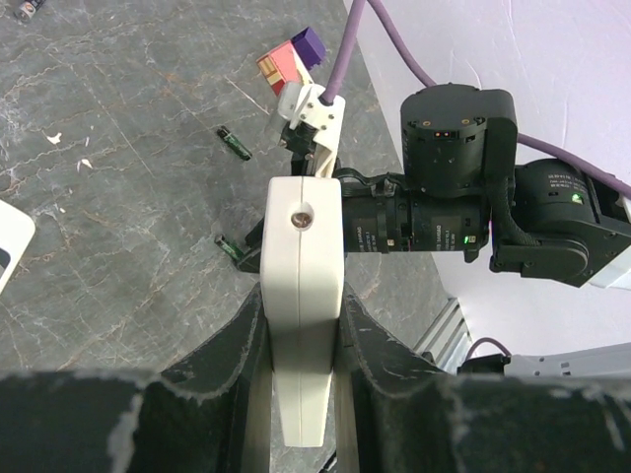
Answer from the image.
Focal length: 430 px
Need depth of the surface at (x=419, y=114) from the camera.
0.256 metres.

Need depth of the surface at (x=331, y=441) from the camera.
0.438 metres.

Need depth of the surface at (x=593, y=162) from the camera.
0.669 metres.

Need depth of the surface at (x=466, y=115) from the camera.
0.248 metres.

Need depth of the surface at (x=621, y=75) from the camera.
0.628 metres.

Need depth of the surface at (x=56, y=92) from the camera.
0.301 metres.

